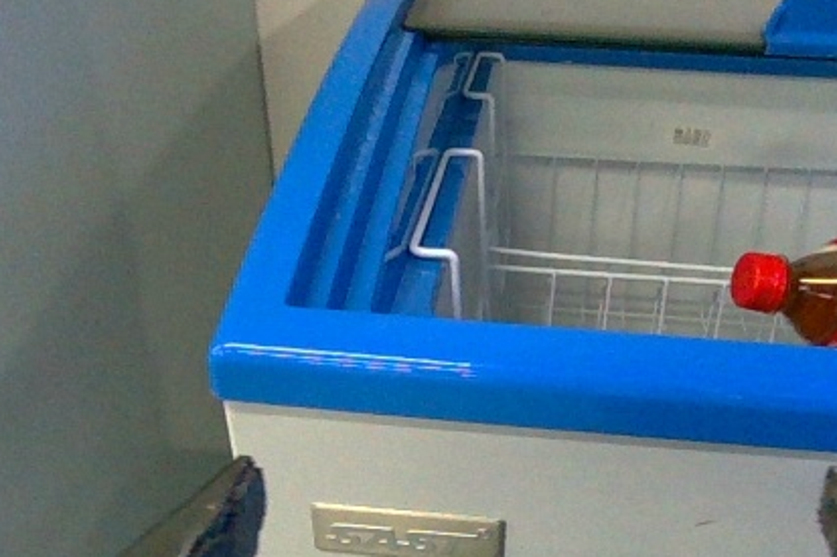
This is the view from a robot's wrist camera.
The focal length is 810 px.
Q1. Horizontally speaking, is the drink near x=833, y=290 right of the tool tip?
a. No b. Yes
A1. b

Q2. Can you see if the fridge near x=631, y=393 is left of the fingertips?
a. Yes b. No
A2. b

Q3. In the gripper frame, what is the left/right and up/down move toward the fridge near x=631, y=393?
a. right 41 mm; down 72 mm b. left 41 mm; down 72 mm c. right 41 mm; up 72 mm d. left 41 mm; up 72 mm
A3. a

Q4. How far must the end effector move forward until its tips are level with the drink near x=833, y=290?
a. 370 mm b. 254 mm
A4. b

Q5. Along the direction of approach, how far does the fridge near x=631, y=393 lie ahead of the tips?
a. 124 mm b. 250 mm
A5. a

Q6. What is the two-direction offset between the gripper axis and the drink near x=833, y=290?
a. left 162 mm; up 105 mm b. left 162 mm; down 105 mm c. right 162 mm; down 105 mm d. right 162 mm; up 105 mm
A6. c

